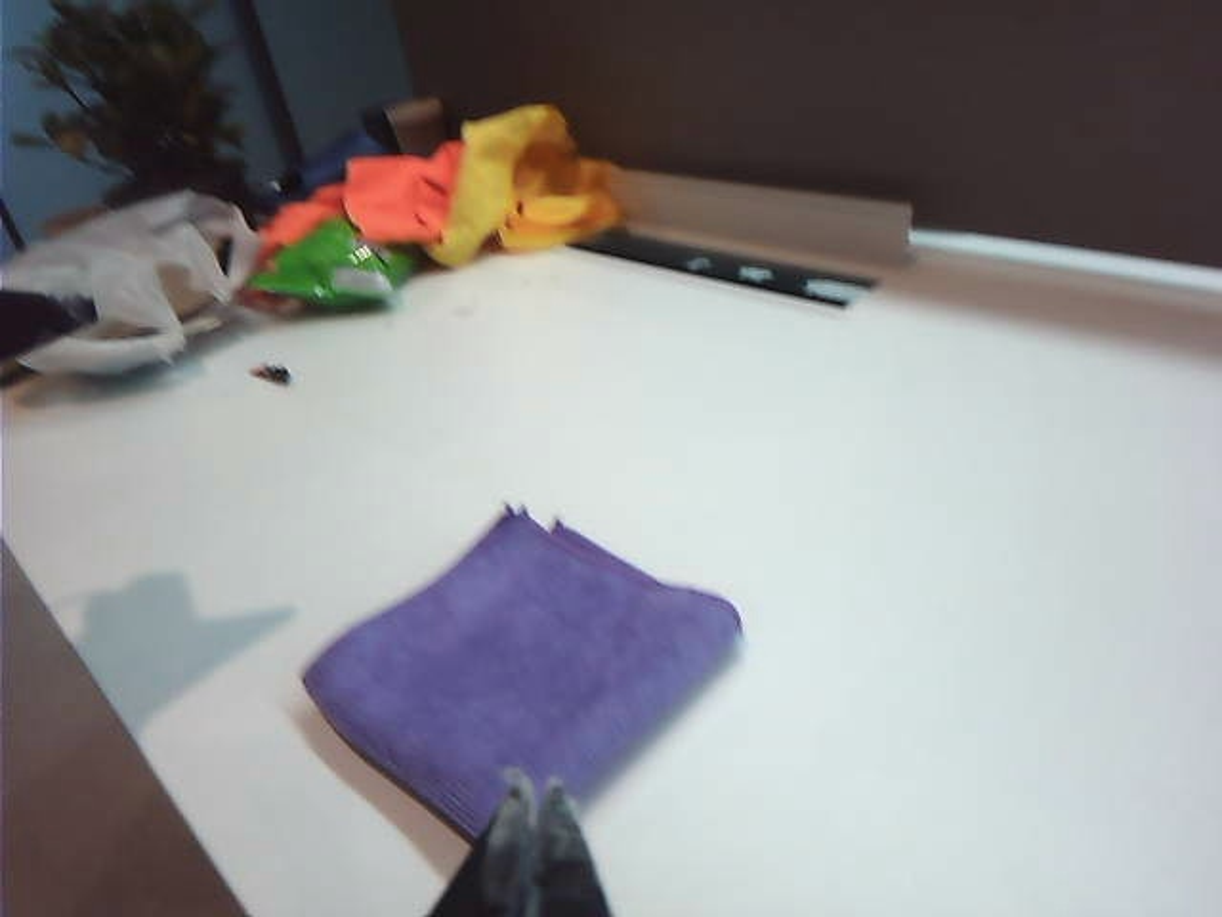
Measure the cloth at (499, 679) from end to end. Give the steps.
Actual span: about 15.3 cm
Edges: (398, 778), (621, 561)
Apparent span = sqrt((621 - 398)^2 + (778 - 561)^2) = 311 px
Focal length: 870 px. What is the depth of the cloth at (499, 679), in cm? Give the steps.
Distance from the camera = focal length * actual span / apparent span = 870 * 15.3 / 311 = 42.8 cm
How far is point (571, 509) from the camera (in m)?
0.523
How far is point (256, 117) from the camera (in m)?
3.216
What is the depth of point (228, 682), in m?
0.440
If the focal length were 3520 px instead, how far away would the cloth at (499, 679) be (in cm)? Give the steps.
Distance from the camera = focal length * actual span / apparent span = 3520 * 15.3 / 311 = 173.2 cm
